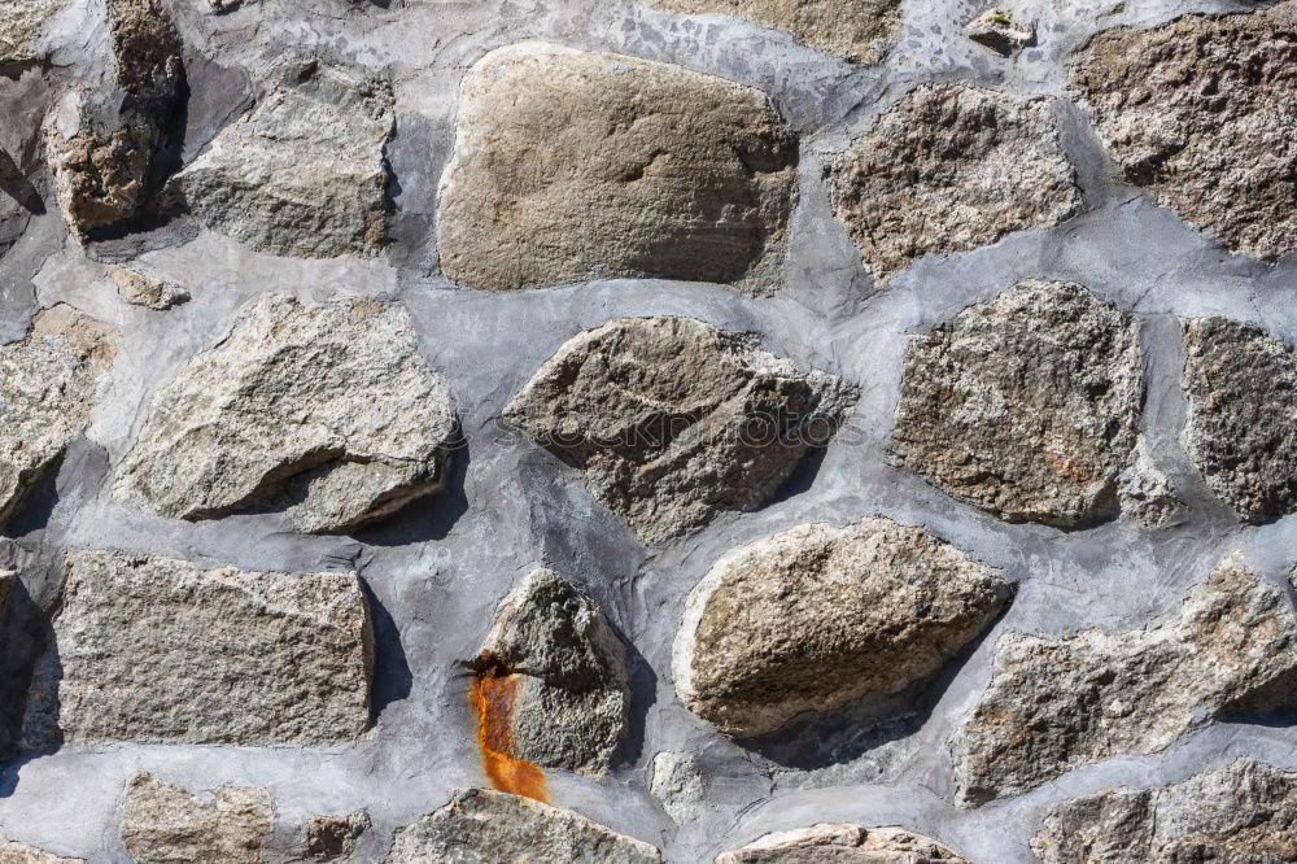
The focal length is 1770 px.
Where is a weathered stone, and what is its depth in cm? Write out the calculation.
Location: (611, 175)
Endpoints: (450, 165), (793, 186)
Apparent size = sqrt((793 - 450)^2 + (186 - 165)^2) = 344 px
Physical size: about 30.0 cm
Distance = focal length * physical size / apparent size = 1770 * 30.0 / 344 = 154.4 cm
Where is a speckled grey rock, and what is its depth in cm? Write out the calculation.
Location: (676, 418)
Endpoints: (505, 408), (837, 428)
Apparent size = sqrt((837 - 505)^2 + (428 - 408)^2) = 333 px
Physical size: about 29.0 cm
Distance = focal length * physical size / apparent size = 1770 * 29.0 / 333 = 154.1 cm
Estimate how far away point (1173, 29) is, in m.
1.500
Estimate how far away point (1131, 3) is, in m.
1.519
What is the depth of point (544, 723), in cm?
155.0
